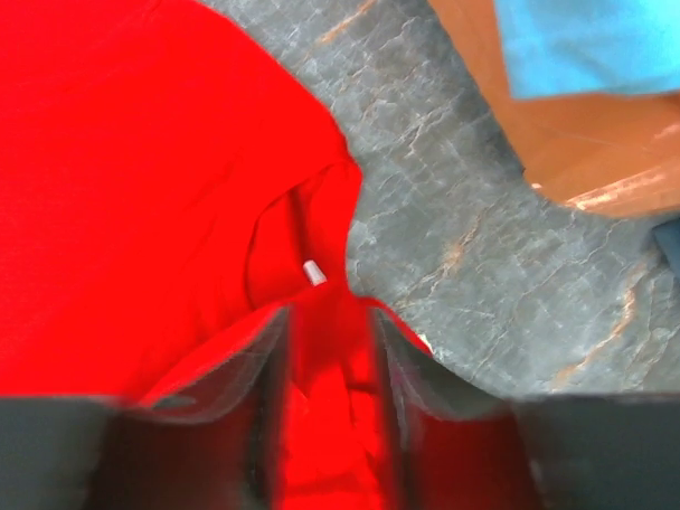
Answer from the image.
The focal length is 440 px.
What distance is the surface at [254, 10] from the camera at in millimeters?
297 millimeters
Depth of the surface at [485, 241] minus depth of the surface at [578, 189] in millimeters?
48 millimeters
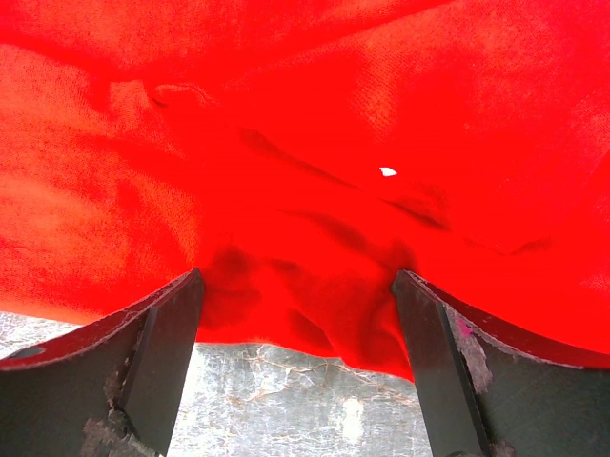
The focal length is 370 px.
What distance is the surface at [235, 39] from the camera at in millimeters?
139 millimeters
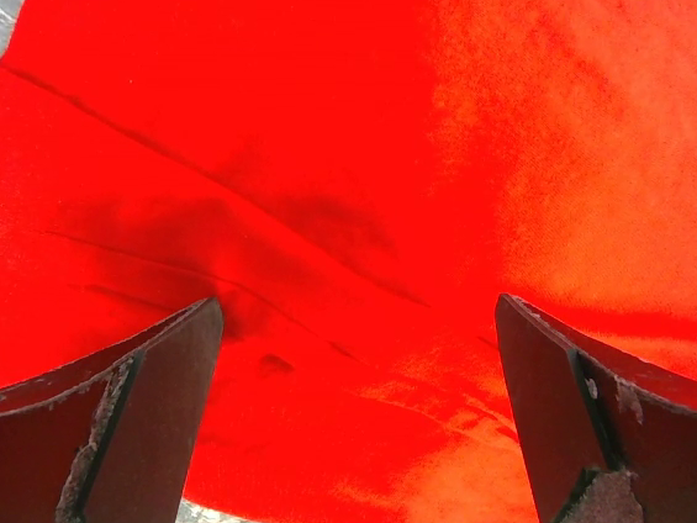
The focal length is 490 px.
What distance is the surface at [619, 177] from the camera at in millimeters?
201 millimeters
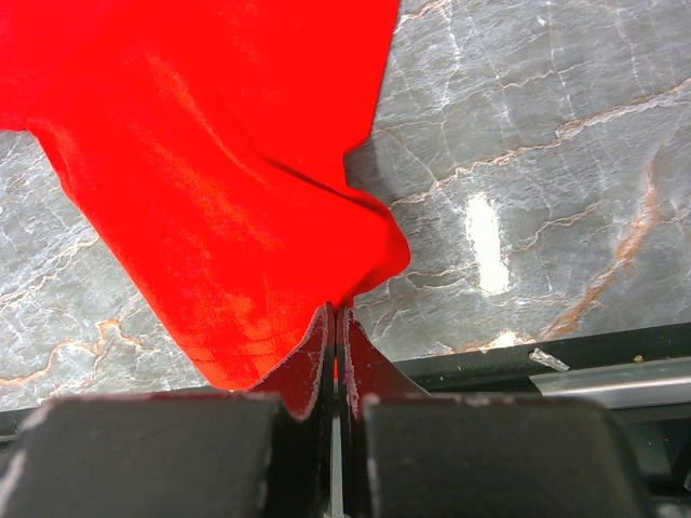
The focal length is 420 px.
What distance is the surface at [186, 196] from the camera at in millimeters?
196 millimeters
